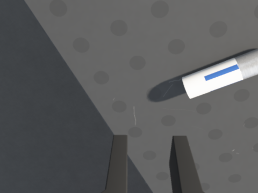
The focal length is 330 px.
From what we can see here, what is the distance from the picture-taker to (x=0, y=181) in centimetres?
161.8

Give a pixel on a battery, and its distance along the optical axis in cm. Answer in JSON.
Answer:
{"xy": [228, 72], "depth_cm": 24.8}

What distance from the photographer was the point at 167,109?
0.951 feet

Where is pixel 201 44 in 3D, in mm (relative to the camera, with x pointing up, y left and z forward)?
(40, -56, 253)

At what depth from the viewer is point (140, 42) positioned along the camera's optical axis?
0.830 feet

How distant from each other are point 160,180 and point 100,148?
115.2cm

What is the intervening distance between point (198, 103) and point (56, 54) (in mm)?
986

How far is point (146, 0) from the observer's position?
0.768 feet

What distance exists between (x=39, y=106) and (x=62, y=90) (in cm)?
13.1

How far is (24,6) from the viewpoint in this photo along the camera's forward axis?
3.600 feet

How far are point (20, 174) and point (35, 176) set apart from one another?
0.077m

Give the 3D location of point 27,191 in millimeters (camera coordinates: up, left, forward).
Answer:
(-490, 520, 1659)

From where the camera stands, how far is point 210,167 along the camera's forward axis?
0.330 meters

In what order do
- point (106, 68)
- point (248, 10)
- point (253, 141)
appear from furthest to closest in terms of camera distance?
point (253, 141)
point (106, 68)
point (248, 10)

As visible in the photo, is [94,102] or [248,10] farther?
[94,102]

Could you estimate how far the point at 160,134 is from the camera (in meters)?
0.307

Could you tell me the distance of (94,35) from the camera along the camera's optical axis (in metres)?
0.250
